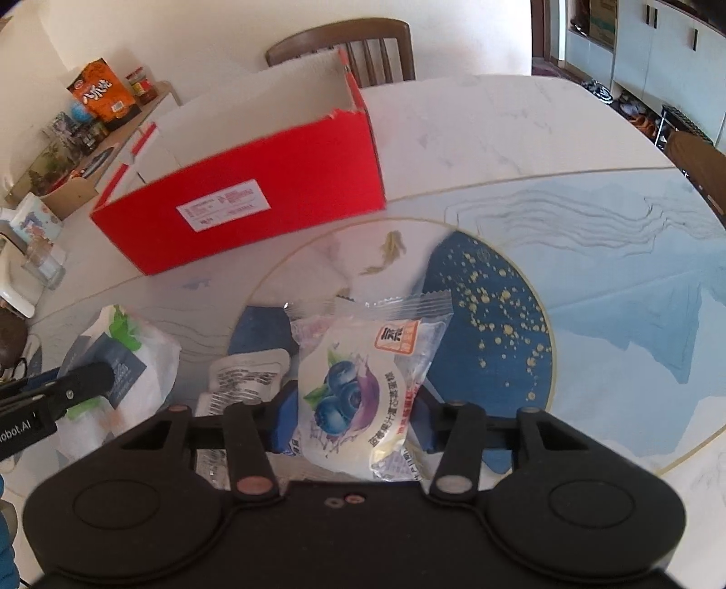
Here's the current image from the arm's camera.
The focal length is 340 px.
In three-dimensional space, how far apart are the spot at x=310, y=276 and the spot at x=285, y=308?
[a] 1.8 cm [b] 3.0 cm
[b] 3.0 cm
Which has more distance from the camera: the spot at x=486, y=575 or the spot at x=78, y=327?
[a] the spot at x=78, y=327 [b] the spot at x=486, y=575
[a] the spot at x=78, y=327
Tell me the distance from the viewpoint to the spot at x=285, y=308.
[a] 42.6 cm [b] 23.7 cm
[b] 23.7 cm
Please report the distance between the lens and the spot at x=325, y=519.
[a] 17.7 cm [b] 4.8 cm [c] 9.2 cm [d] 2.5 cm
[b] 4.8 cm
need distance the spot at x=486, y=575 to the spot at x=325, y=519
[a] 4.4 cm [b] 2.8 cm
[b] 2.8 cm
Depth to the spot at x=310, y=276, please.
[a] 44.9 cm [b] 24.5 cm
[b] 24.5 cm
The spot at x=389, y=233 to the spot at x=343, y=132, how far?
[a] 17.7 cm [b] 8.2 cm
[b] 8.2 cm
